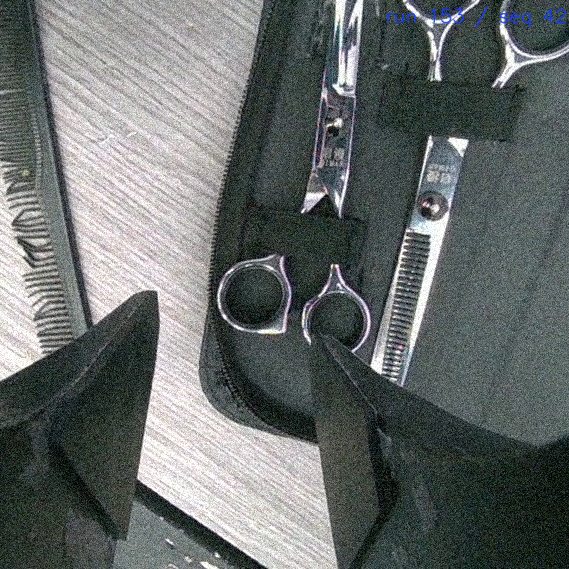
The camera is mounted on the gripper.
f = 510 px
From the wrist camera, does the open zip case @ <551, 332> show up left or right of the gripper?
right
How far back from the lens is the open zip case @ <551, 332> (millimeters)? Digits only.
172
